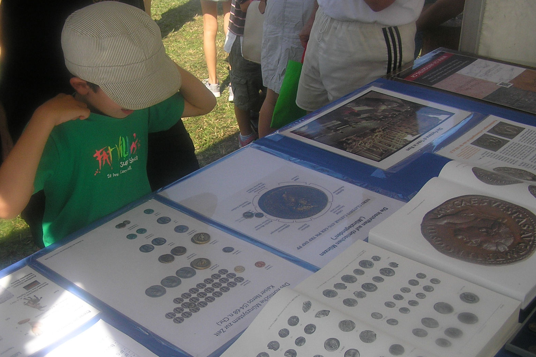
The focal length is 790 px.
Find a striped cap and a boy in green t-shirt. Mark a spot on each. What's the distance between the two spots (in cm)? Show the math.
Striped cap: at (119, 54), depth: about 151.4 cm
Boy in green t-shirt: at (99, 121), depth: about 165.2 cm
Difference in the image plane: about 13.5 cm
Depth difference = 165.2 - 151.4 = 13.8 cm
Total distance = sqrt(difference in the image plane^2 + depth difference^2) = sqrt(13.5^2 + 13.8^2) = 19.3 cm
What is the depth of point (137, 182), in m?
1.762
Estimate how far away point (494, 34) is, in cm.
222.2
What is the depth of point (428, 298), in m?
1.235
